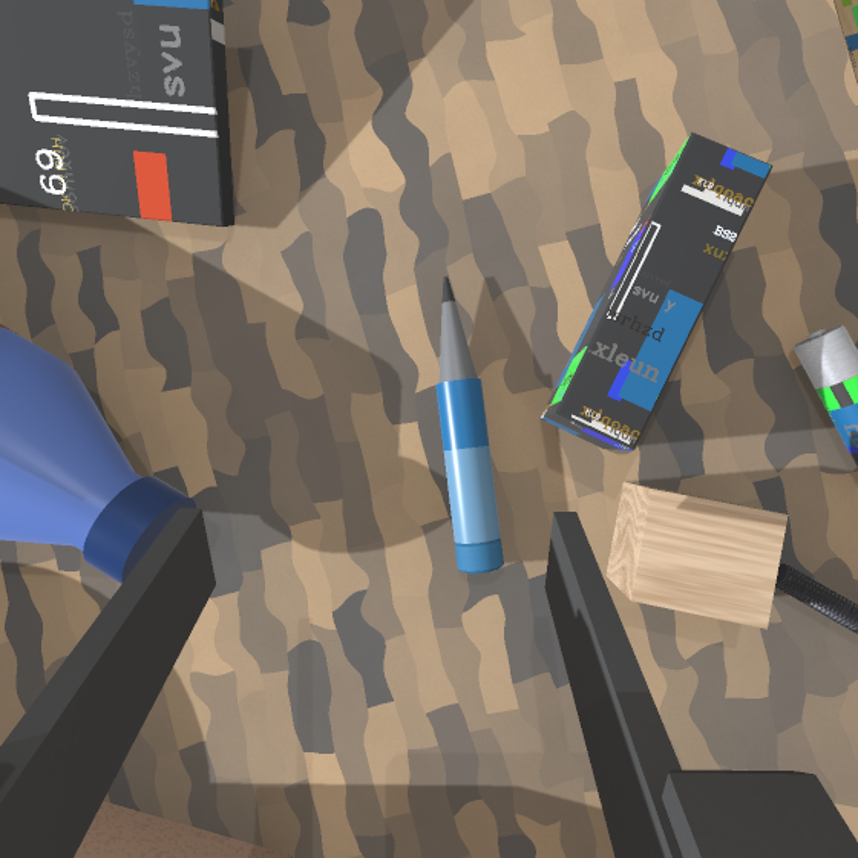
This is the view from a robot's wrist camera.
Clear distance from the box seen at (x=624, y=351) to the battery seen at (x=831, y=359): 3.8 centimeters
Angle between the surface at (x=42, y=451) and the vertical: 48 deg
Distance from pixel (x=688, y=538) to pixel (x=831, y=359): 7.2 centimeters
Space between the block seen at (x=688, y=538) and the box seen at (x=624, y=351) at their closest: 1.3 centimeters
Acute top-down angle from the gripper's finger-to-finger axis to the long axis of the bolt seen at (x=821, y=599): 30 deg
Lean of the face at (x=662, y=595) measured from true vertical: 90 deg
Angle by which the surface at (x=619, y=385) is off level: 0 deg
